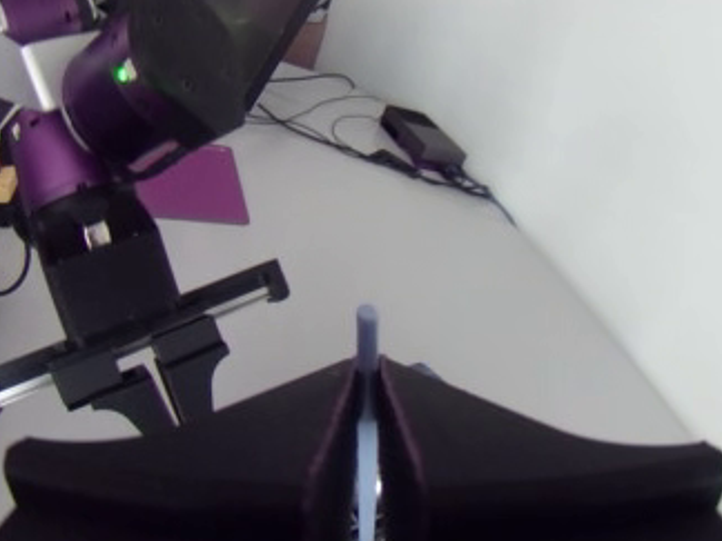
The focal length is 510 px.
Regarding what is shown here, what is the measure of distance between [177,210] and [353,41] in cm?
146.1

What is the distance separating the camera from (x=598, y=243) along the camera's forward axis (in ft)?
2.736

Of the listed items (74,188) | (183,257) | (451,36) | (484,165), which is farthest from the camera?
(451,36)

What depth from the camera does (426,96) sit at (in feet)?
4.456

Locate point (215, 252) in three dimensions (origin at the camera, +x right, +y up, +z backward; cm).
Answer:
(-18.6, 2.1, -63.0)

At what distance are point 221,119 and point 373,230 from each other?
2.117 feet

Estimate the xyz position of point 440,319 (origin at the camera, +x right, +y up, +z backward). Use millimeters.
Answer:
(106, -66, -674)

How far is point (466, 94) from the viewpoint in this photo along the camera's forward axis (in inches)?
47.13

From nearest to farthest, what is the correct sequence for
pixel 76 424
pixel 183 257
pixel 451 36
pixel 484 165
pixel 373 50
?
pixel 76 424 → pixel 183 257 → pixel 484 165 → pixel 451 36 → pixel 373 50

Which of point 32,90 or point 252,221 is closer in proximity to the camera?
point 32,90

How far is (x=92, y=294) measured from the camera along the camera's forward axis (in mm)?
149

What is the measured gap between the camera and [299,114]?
112.6 centimetres

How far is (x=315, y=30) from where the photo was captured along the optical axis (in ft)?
6.956

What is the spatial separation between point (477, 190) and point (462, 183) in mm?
37

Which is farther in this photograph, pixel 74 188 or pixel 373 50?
pixel 373 50

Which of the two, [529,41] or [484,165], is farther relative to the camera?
[484,165]

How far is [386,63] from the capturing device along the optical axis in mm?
1585

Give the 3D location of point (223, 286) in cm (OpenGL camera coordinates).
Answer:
(-6.5, -0.8, -23.5)

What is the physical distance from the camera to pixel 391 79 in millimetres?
1551

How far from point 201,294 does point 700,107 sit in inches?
30.65

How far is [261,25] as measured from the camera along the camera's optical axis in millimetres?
899

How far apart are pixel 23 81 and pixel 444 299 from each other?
62.0 centimetres

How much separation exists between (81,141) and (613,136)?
86.3cm
